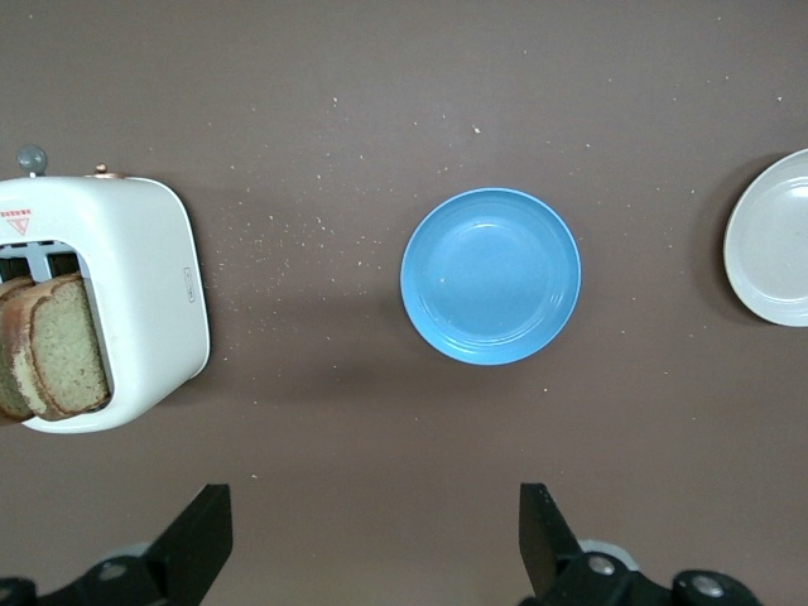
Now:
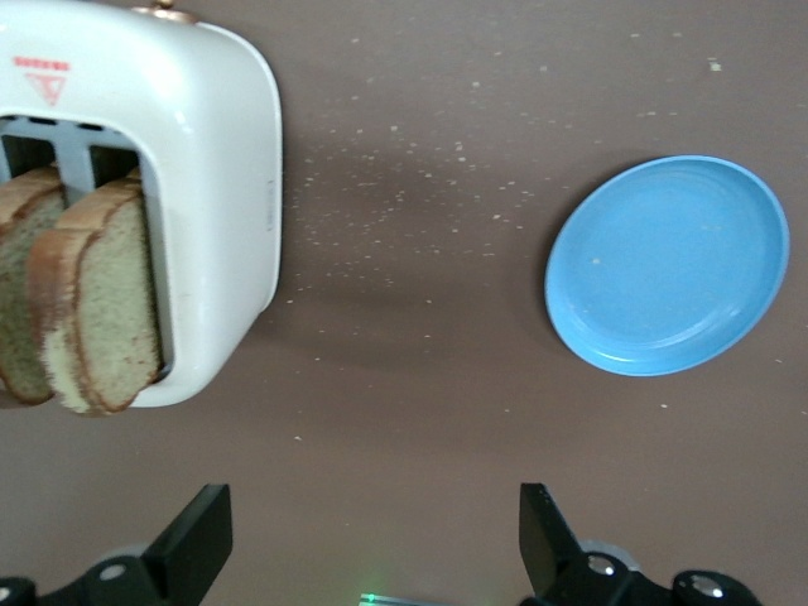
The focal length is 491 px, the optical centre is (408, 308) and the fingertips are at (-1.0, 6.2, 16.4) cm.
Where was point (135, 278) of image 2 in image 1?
[80, 330]
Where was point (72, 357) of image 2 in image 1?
[31, 369]
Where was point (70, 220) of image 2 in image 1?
[30, 292]
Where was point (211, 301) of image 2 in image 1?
[138, 342]
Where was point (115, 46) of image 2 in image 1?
[54, 194]
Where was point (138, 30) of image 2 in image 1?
[68, 184]
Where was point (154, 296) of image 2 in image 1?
[97, 344]
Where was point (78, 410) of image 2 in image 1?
[41, 411]
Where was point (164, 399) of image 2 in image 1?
[112, 419]
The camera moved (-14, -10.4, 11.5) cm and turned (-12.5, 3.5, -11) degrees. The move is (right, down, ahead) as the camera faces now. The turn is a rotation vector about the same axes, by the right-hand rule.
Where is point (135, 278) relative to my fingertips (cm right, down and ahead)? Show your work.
Match in image 1: (80, 330)
Lens distortion: small
Corrected for the turn = (80, 330) rotated by (12.5, -3.5, 11) degrees = (37, 150)
Shift in y = 150 - 278 = -128 px
Pixels from centre = 150 - 308 = -158 px
Depth = (focal length * move down - pixels from centre * move ahead) / shift = (491 * (-10.4) - (-158) * 11.5) / (-128) = (-5106.4 - (-1817)) / (-128) = -3289.4 / (-128) = 25.7 cm
Right of the camera = (x - centre x) * depth / focal length = (135 - 408) * 25.7 / 491 = -14.3 cm
Down from the camera = (y - centre y) * depth / focal length = (278 - 308) * 25.7 / 491 = -1.6 cm
From the fingertips = (right, down, depth) - fingertips = (-14.3, -1.6, 25.7) - (-1.0, 6.2, 16.4) = (-13.3, -7.8, 9.3) cm
Between the fingers? no
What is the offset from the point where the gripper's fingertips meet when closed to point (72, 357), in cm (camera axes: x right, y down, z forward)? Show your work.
Match in image 1: (31, 369)
Lens distortion: small
Corrected for the turn = (31, 369) rotated by (12.5, -3.5, 11) degrees = (-19, 181)
Shift in y = 181 - 357 = -176 px
Pixels from centre = 181 - 308 = -127 px
Depth = (focal length * move down - pixels from centre * move ahead) / shift = (491 * (-10.4) - (-127) * 11.5) / (-176) = (-5106.4 - (-1460.5)) / (-176) = -3645.9 / (-176) = 20.7 cm
Right of the camera = (x - centre x) * depth / focal length = (72 - 408) * 20.7 / 491 = -14.2 cm
Down from the camera = (y - centre y) * depth / focal length = (357 - 308) * 20.7 / 491 = 2.1 cm
From the fingertips = (right, down, depth) - fingertips = (-14.2, 2.1, 20.7) - (-1.0, 6.2, 16.4) = (-13.2, -4.1, 4.3) cm
Between the fingers? no
